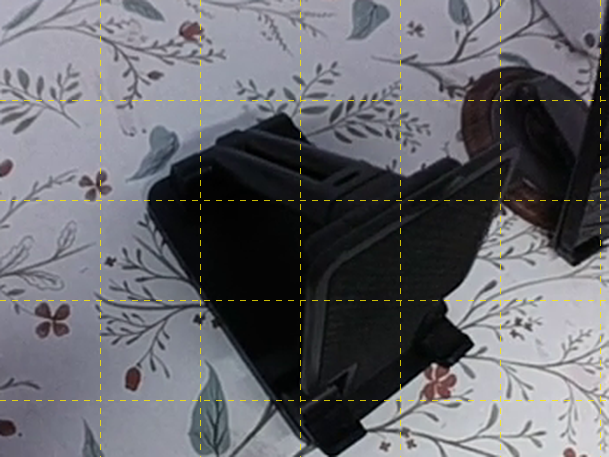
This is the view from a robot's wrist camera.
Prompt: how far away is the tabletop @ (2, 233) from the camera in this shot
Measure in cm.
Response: 20.6 centimetres

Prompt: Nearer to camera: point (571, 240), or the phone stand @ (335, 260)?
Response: the phone stand @ (335, 260)

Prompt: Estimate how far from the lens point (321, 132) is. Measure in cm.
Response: 25.6 centimetres

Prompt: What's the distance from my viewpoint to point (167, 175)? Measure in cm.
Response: 21.9 centimetres

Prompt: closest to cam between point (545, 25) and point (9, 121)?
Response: point (9, 121)

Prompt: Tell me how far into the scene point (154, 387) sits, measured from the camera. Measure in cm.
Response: 19.8 centimetres

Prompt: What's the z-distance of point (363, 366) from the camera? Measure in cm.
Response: 18.2 centimetres

